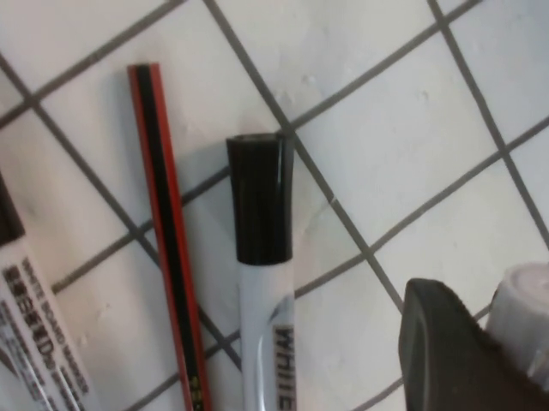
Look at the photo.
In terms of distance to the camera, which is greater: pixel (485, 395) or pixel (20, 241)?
Pixel (20, 241).

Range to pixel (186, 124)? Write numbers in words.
Thirteen centimetres.

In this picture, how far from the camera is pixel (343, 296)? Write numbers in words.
Fourteen centimetres.

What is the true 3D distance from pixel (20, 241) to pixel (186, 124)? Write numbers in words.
Five centimetres.

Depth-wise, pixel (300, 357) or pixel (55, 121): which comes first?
Pixel (55, 121).

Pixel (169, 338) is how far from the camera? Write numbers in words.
Fourteen centimetres.

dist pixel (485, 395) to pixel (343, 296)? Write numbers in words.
Eight centimetres.

